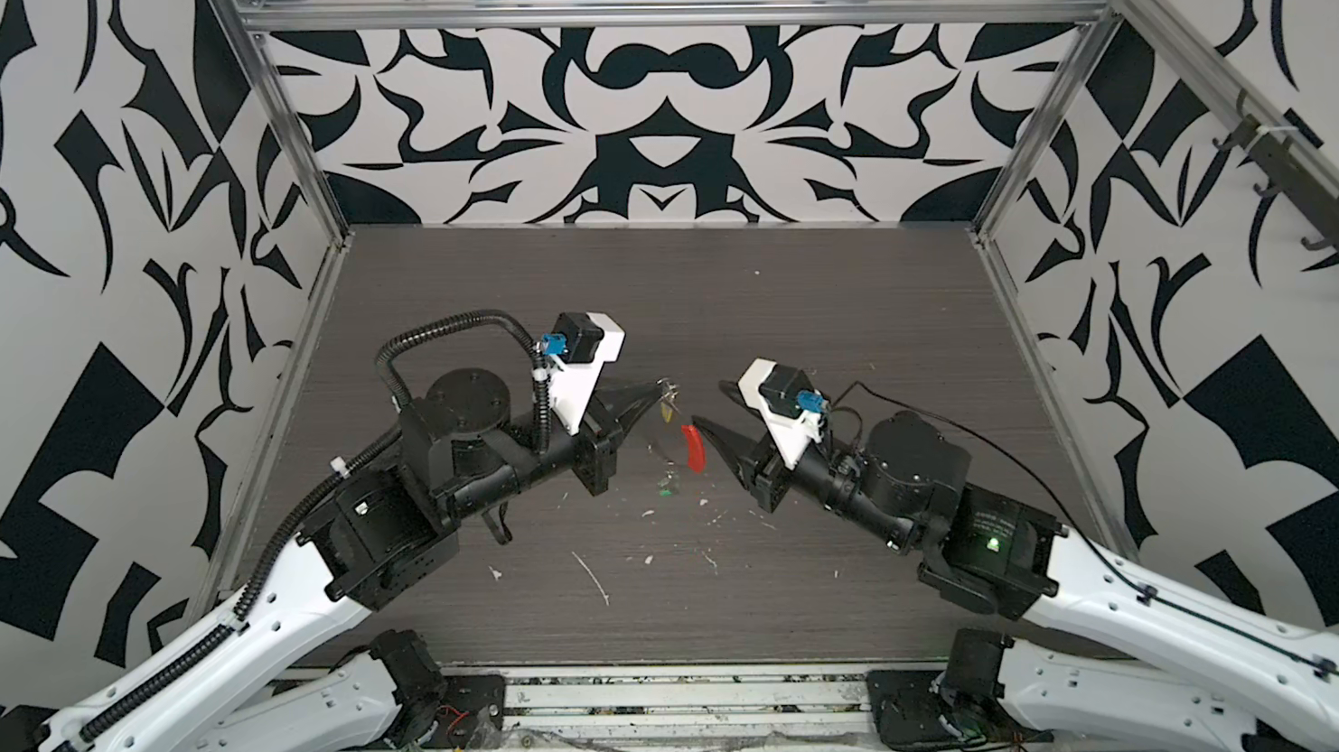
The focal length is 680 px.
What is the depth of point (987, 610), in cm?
49.7
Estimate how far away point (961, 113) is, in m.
1.103
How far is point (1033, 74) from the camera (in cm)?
104.1
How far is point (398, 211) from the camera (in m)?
1.250
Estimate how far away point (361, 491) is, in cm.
47.8
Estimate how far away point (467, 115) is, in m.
1.103
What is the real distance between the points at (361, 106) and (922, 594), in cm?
106.2
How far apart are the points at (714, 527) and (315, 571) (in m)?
0.553
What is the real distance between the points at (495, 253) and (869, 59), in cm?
69.0
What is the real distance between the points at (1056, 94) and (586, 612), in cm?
100.6
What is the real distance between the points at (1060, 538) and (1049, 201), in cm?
78.2
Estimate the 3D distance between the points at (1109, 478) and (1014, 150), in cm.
53.8
